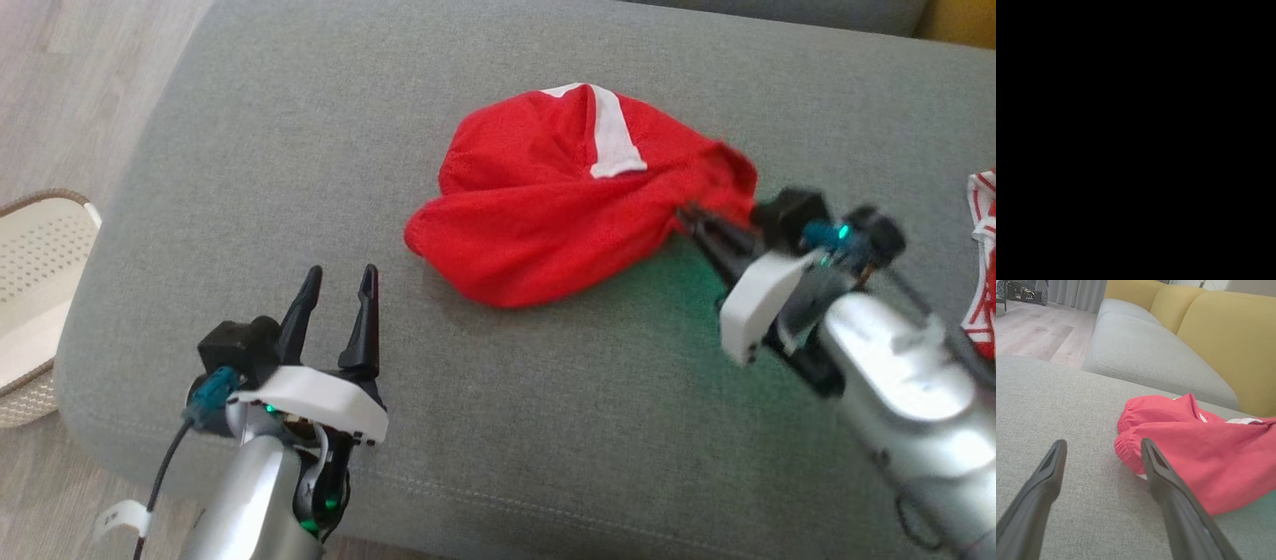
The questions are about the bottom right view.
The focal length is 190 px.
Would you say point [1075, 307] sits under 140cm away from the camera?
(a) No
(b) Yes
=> a
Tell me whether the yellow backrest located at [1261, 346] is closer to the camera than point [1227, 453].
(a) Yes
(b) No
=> b
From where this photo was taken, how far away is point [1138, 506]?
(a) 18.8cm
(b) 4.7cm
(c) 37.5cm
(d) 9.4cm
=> a
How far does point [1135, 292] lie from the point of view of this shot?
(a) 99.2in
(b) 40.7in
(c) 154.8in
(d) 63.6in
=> a
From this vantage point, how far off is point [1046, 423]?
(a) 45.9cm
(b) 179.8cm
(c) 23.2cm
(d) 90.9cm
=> c
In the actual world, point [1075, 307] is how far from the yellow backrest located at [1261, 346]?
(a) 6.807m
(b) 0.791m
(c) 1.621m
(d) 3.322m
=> d
